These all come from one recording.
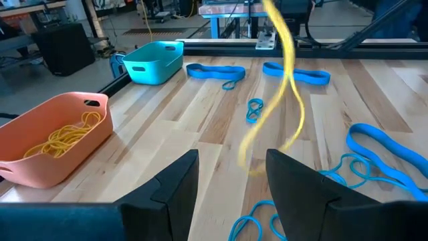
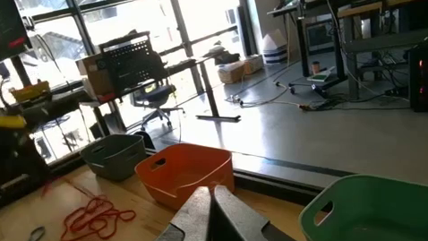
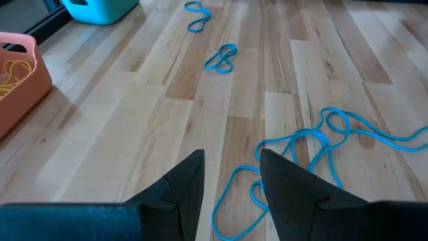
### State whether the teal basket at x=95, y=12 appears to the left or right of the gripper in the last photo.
Left

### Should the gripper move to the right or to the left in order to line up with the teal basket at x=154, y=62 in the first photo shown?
Left

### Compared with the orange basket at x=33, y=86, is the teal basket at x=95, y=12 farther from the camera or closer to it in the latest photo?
Farther

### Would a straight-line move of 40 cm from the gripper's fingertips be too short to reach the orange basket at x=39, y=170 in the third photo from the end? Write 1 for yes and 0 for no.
0

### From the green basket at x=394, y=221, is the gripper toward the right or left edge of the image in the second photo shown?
Left

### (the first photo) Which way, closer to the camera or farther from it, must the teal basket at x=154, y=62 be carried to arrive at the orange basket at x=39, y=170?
Closer

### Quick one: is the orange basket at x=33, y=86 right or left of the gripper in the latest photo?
Left

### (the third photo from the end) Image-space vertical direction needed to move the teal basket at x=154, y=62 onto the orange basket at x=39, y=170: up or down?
Down

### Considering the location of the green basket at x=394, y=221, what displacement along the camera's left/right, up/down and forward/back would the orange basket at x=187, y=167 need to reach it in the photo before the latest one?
19.6 cm to the right, then 3.7 cm down, then 24.3 cm back

